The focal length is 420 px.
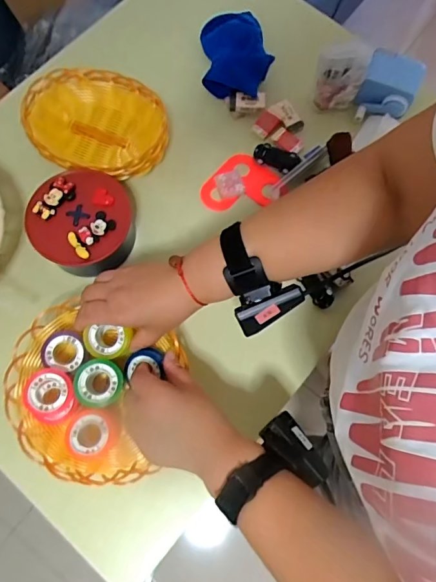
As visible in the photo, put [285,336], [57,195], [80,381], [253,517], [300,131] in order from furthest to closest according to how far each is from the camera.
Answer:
[300,131] > [285,336] > [57,195] > [80,381] > [253,517]

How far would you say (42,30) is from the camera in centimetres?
99.7

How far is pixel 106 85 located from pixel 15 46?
0.698 m

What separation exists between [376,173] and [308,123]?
327 mm

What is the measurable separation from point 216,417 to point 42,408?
18.9cm

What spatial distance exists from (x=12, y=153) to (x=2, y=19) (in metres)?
0.667

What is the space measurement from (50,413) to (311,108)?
53.5cm

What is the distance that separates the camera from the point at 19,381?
475 millimetres

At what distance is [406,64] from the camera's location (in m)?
0.593

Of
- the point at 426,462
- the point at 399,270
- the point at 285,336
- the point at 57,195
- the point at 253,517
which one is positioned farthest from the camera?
the point at 285,336

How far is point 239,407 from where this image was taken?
517mm

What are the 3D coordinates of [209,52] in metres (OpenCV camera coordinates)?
(-0.013, -0.355, 0.629)

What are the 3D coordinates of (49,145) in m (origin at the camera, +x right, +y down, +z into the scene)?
(-0.215, -0.185, 0.538)

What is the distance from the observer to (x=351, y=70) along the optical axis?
576 mm

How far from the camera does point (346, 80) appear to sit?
1.929 feet

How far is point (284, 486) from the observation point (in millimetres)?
354

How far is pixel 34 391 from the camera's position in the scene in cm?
45.0

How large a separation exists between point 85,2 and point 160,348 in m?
0.960

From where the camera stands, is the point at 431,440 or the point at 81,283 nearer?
the point at 431,440

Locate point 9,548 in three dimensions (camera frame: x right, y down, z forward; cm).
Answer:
(-68.6, 84.8, 139.4)

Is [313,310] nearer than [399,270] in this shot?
No

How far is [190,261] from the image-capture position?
1.293 feet

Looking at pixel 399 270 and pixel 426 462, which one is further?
pixel 399 270
